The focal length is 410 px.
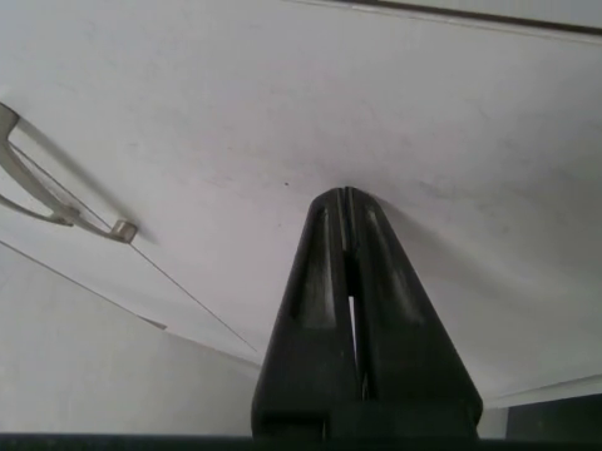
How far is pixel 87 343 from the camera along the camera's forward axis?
101.4cm

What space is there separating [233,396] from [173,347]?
19.1 centimetres

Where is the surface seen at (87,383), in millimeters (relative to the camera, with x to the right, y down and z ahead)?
(-498, 370, 964)

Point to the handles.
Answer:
(10, 169)

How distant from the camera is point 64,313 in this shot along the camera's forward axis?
1.06m

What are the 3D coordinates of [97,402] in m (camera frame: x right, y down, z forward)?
(-0.463, 0.404, 0.939)

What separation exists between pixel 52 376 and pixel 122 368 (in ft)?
0.57

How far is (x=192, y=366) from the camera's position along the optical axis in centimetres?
93.2

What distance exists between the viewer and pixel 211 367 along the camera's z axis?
922 millimetres

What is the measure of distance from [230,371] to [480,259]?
82.0 centimetres

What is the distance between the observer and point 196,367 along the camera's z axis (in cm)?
92.9

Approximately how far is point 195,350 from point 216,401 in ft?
0.42

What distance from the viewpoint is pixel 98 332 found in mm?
1023

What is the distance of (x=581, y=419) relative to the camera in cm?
46.0

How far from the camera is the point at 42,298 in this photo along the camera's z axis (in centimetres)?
110.0
